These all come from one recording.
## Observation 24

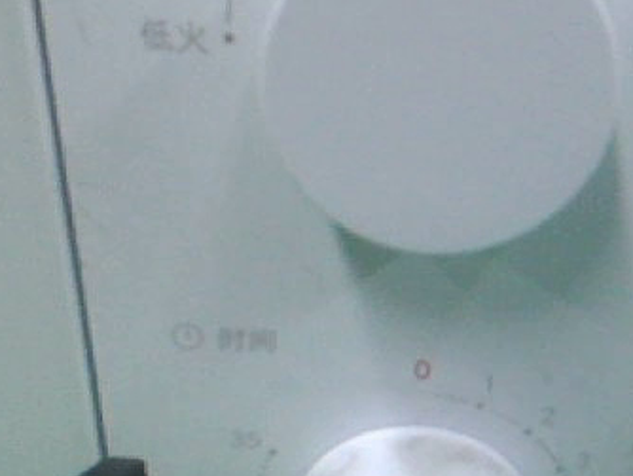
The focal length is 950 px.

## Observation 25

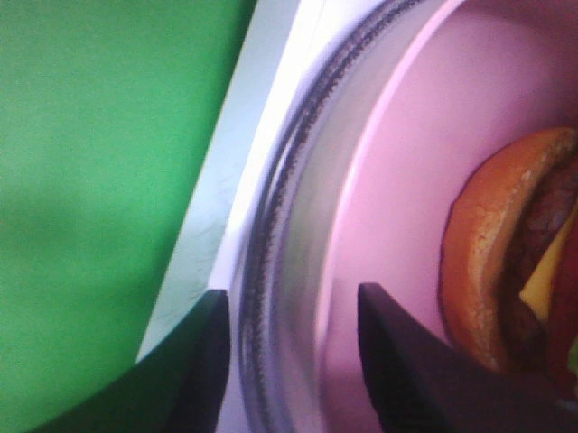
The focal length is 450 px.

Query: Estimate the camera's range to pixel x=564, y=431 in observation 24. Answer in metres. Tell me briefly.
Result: 0.13 metres.
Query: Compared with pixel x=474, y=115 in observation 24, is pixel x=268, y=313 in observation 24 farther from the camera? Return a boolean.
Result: True
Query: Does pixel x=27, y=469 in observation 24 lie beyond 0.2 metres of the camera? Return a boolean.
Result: False
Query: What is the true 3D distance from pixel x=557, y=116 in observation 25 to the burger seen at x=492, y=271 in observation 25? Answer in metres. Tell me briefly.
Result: Roughly 0.07 metres.
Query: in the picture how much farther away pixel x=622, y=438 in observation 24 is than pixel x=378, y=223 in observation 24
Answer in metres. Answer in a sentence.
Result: That's about 0.03 metres.
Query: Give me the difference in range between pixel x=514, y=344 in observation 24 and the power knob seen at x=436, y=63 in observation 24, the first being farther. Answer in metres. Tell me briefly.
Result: Approximately 0.03 metres.
